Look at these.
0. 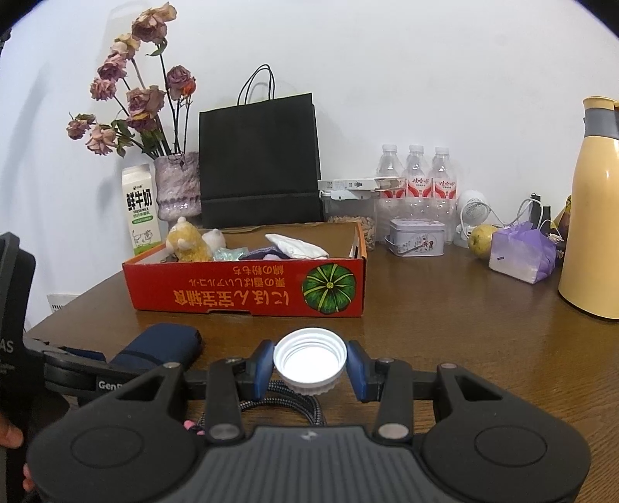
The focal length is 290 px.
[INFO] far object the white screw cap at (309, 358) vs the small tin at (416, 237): The small tin
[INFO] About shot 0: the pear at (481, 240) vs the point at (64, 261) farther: The point at (64, 261)
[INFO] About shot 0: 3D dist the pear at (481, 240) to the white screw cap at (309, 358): 47.3 centimetres
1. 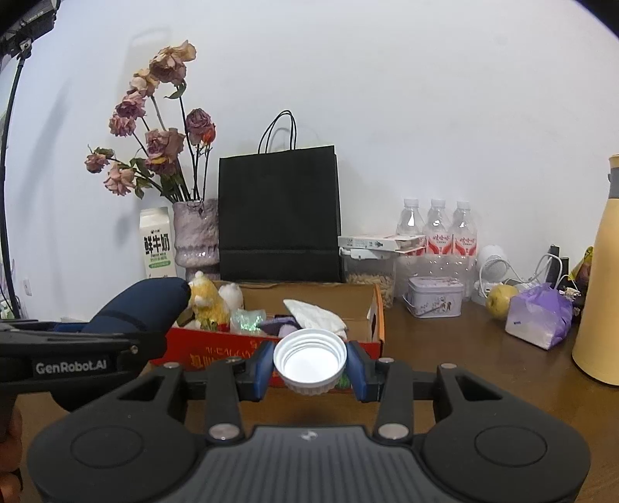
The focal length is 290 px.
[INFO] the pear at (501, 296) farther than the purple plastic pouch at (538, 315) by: 9.5 centimetres
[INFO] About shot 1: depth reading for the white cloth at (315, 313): 37.2 centimetres
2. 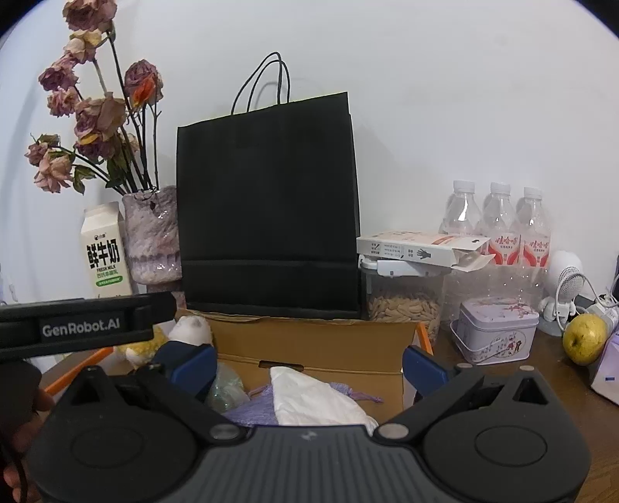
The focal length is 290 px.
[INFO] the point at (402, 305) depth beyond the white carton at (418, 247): 4.7 centimetres
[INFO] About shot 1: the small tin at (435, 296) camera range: 50.2 centimetres
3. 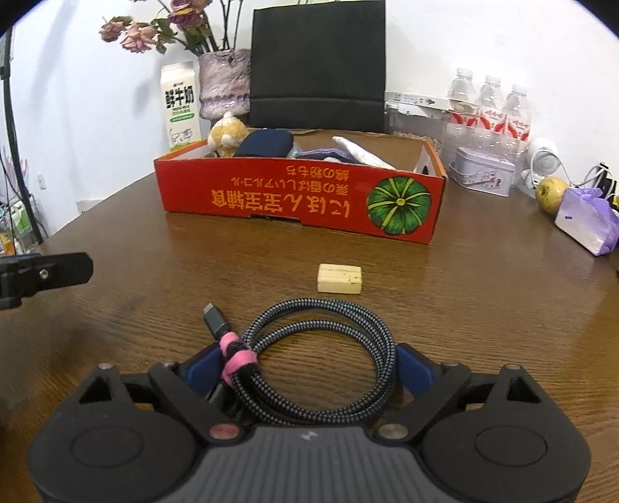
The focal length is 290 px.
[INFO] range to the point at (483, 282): 21.8 centimetres
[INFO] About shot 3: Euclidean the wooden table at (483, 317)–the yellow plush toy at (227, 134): 37.5 centimetres
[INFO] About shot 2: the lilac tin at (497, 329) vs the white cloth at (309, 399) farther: The lilac tin
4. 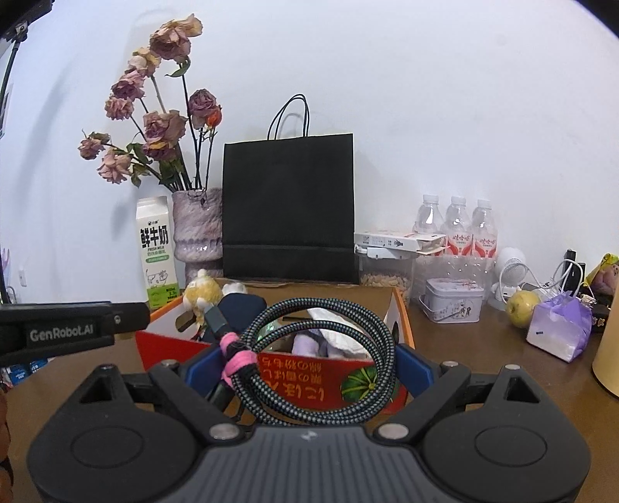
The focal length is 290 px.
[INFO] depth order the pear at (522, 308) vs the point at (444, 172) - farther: The point at (444, 172)
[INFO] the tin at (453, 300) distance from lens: 45.8 centimetres
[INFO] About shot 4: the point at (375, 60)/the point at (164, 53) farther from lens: The point at (375, 60)
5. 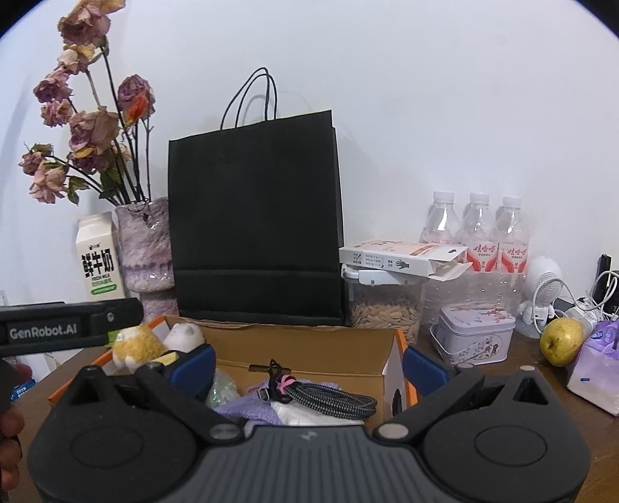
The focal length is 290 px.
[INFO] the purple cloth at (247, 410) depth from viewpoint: 20.9 centimetres
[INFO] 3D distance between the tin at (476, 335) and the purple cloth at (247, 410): 28.6 centimetres
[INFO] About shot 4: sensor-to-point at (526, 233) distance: 52.0 centimetres
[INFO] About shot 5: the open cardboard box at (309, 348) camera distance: 34.2 centimetres
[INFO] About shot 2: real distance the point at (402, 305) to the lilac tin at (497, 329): 12.6 centimetres
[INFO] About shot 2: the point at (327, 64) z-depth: 36.0 centimetres
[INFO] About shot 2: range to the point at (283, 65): 37.2 centimetres
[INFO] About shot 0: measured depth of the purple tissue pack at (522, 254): 37.2 centimetres
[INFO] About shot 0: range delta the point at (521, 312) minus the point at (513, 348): 6.1 centimetres
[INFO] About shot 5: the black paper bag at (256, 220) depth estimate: 35.9 centimetres
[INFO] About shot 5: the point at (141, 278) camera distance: 40.1 centimetres
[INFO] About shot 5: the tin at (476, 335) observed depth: 32.0 centimetres
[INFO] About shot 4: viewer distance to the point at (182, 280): 60.3 centimetres
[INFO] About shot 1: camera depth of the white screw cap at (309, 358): 13.2 centimetres
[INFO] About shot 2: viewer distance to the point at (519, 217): 34.7 centimetres
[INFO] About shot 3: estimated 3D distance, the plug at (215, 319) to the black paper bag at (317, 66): 46.8 centimetres
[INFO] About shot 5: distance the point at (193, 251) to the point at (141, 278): 10.8 centimetres
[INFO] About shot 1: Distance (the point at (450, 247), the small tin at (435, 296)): 13.2 centimetres
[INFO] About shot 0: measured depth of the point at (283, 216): 55.5 centimetres
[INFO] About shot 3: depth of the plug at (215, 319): 14.6 centimetres
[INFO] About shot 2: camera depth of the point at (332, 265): 33.7 centimetres
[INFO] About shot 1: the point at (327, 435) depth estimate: 5.5 centimetres
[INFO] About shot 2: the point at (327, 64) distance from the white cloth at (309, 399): 45.6 centimetres
